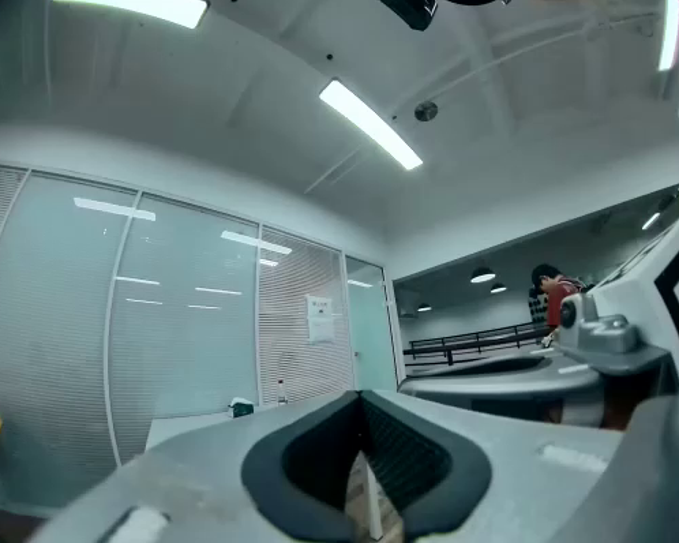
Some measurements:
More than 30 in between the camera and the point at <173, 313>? yes
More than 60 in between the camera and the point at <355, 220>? yes
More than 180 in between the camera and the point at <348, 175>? no
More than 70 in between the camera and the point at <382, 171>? yes
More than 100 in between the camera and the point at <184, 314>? no
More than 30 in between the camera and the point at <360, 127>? yes
